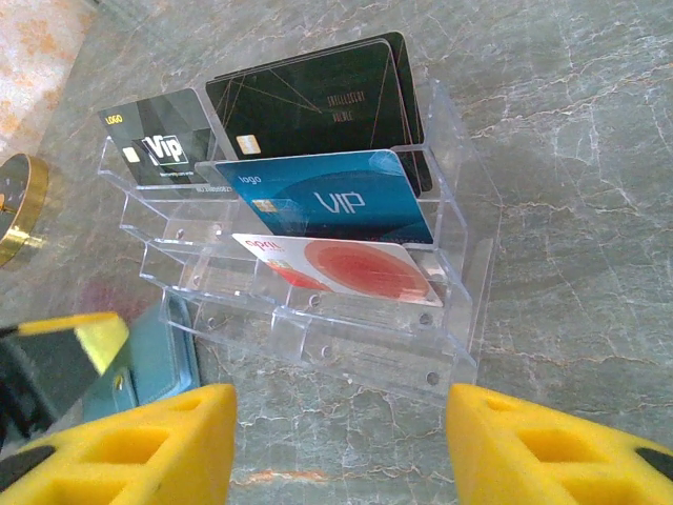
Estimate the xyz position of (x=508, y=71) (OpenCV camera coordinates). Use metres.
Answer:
(0.092, -0.098, 0.224)

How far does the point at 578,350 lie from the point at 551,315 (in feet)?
0.058

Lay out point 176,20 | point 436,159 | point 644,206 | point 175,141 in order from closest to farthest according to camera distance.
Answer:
1. point 436,159
2. point 644,206
3. point 175,141
4. point 176,20

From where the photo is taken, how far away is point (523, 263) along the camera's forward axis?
7.49 inches

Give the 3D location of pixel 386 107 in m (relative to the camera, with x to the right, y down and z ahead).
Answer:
(0.015, -0.046, 0.133)

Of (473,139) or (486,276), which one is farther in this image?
(473,139)

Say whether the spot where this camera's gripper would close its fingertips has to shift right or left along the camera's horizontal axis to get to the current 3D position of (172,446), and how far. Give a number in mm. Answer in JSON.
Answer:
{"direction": "left", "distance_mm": 27}

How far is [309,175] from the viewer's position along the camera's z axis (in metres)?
0.151

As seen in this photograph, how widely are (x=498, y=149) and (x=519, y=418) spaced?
0.170 m

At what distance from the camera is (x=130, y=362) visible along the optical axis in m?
0.289

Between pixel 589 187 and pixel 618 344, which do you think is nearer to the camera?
pixel 618 344

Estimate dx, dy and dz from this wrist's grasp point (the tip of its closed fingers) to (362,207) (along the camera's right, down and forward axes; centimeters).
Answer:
(0.8, -5.1, 6.3)

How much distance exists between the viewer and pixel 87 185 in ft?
1.490

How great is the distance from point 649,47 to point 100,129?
1.703 feet

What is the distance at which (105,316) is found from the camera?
0.958ft

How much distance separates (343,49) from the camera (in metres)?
0.128

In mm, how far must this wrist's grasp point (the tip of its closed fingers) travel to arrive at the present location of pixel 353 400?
129

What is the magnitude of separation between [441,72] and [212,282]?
200 millimetres

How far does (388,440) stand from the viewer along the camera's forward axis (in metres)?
0.198

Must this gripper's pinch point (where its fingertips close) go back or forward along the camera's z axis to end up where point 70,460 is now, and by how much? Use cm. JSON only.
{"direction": "back", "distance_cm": 3.3}

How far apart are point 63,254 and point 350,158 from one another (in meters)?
0.425

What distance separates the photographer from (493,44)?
0.234 meters

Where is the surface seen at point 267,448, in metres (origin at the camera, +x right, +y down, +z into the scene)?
(-0.042, 0.114, 0.233)

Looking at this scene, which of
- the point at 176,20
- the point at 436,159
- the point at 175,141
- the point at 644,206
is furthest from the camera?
the point at 176,20

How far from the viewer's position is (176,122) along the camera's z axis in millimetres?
194

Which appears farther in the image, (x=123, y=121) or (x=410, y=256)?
(x=123, y=121)

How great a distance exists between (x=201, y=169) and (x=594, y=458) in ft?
0.570
